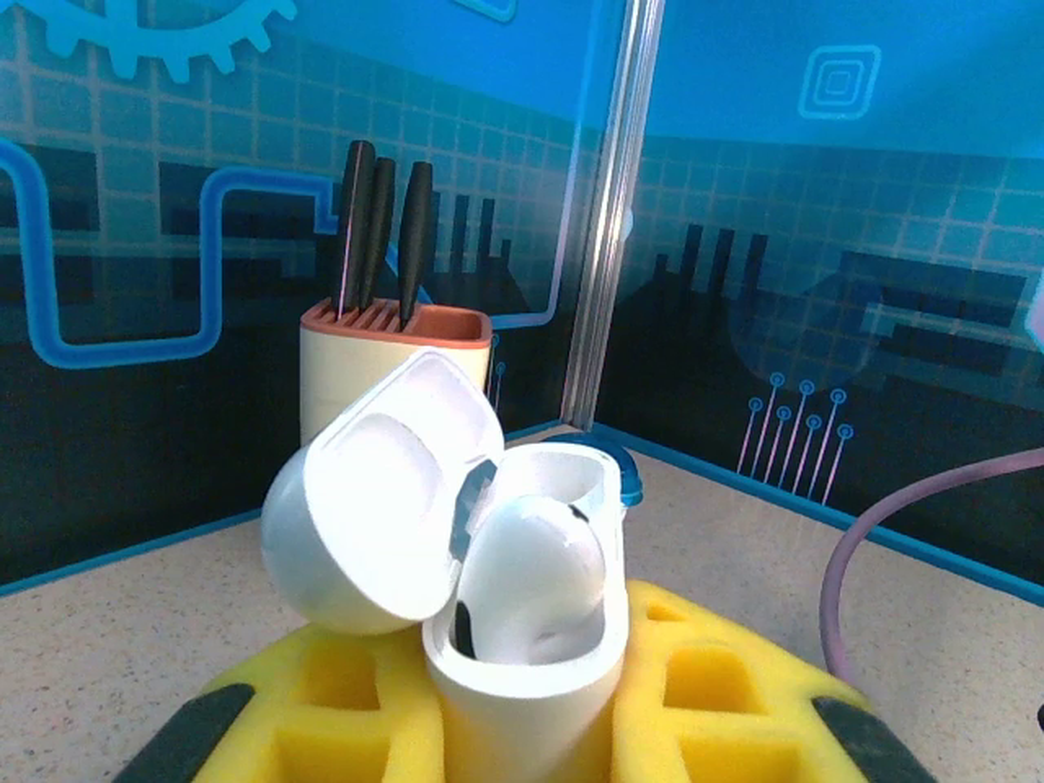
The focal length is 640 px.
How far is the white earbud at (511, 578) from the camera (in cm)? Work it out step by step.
Real size ≈ 1.6 cm
Endpoints: (460, 572), (602, 590)
Size in the image = √((602 − 460)² + (590 − 572)²) = 143 px
Depth = focal length × real size / size in the image = 640 × 1.6 / 143 = 7.2 cm
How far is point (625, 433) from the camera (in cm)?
94.4
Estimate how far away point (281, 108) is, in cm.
52.0
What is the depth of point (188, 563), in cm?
48.5
